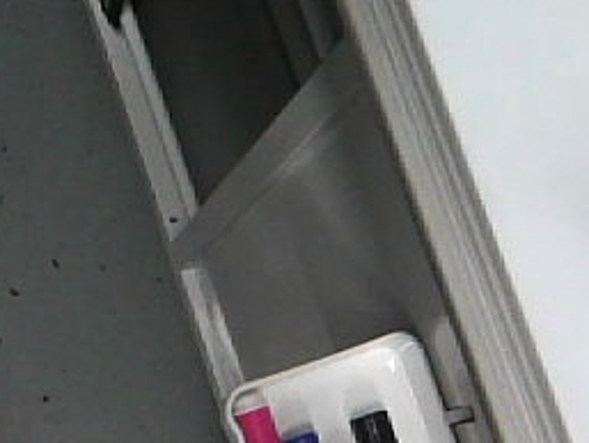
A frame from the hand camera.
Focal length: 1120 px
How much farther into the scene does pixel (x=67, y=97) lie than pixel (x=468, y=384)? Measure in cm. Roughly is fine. approx. 73 centimetres
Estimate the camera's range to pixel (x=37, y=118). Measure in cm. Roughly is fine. approx. 114 centimetres
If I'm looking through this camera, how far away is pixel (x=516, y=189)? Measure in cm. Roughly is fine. approx. 31 centimetres
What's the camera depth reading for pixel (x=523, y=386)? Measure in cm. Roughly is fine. approx. 31 centimetres
